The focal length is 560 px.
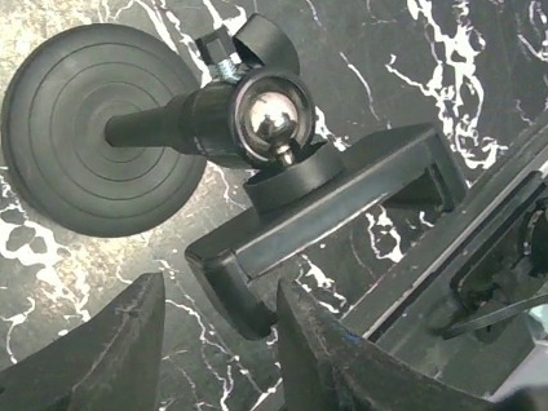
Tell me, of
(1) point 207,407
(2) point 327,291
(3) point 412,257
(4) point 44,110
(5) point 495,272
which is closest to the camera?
(4) point 44,110

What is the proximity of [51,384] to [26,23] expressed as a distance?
0.25 meters

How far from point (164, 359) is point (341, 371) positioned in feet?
0.87

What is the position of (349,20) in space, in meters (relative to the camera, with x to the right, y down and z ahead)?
(0.049, -0.122, 0.377)

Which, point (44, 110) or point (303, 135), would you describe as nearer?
point (303, 135)

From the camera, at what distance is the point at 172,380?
0.33 meters

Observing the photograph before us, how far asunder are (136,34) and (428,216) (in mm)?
250

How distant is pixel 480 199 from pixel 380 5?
0.17m

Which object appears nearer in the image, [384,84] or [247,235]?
[247,235]

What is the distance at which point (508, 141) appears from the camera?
46.6 cm

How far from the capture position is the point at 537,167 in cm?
48.8

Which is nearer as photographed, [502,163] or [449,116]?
[449,116]

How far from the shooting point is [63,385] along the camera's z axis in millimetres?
73

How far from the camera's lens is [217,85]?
0.506 ft

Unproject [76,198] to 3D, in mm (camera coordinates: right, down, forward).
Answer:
(-103, -4, 286)

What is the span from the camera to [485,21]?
17.35 inches

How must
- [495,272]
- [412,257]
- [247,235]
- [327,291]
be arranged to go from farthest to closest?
[495,272]
[412,257]
[327,291]
[247,235]

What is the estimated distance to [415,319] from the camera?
1.428 ft

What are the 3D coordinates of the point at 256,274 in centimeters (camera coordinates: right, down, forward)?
(-0.4, 1.7, 13.7)

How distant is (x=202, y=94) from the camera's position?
6.18 inches

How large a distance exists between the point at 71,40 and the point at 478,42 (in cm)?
30.5

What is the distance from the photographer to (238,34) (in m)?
0.18

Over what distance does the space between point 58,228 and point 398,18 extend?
0.27 metres
